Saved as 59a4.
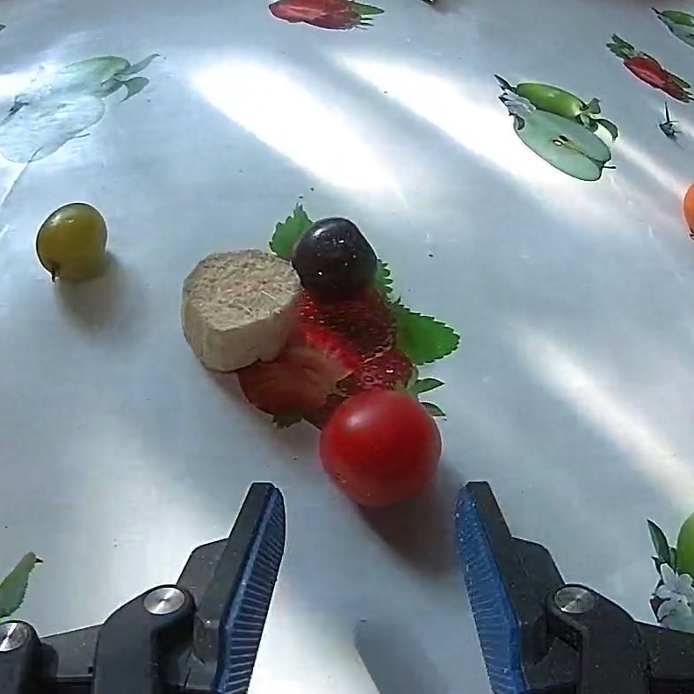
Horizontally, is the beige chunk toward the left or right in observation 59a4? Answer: left
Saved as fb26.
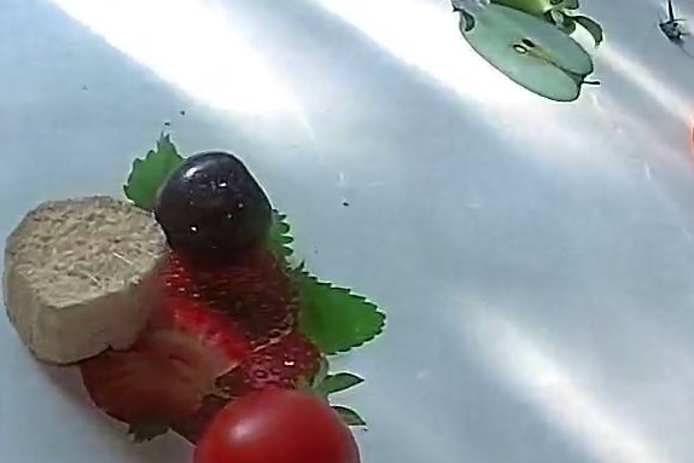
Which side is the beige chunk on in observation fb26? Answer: left
